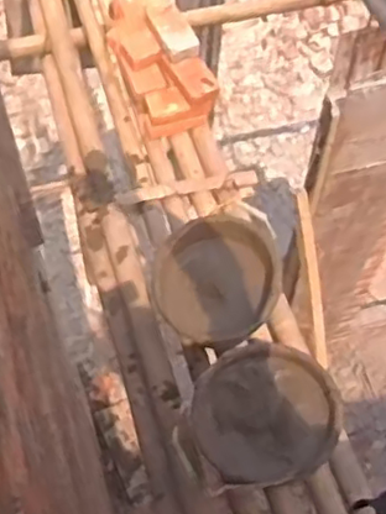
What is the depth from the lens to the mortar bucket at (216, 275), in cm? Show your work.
Opposite edges: (213, 212), (213, 348)
Physical span across the line of sight ~ 29.0 cm
Apparent span = 348 - 212 = 136 px
Focal length ~ 760 px
Depth = focal length * physical span / apparent span = 760 * 29.0 / 136 = 162.1 cm
